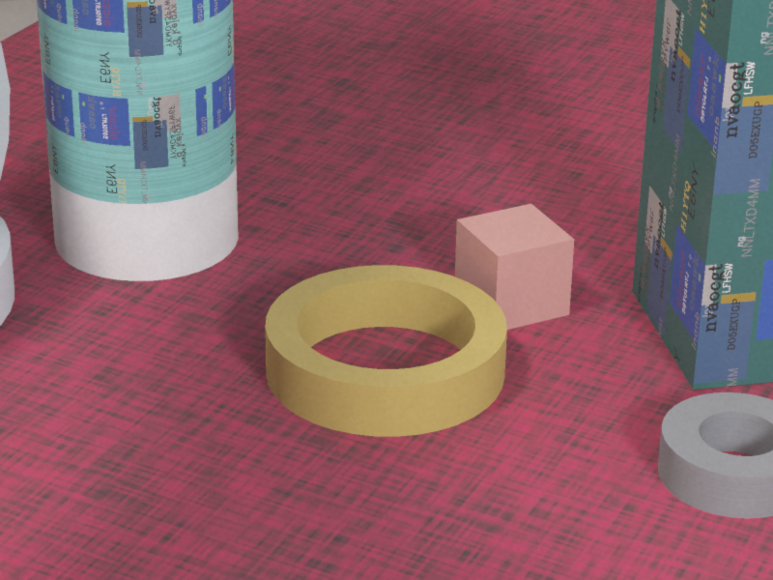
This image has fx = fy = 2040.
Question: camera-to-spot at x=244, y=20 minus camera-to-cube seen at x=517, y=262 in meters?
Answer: by 0.333 meters

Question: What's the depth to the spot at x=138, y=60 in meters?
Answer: That's 0.890 meters.

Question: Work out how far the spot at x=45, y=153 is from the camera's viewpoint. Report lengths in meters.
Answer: The depth is 1.062 meters.

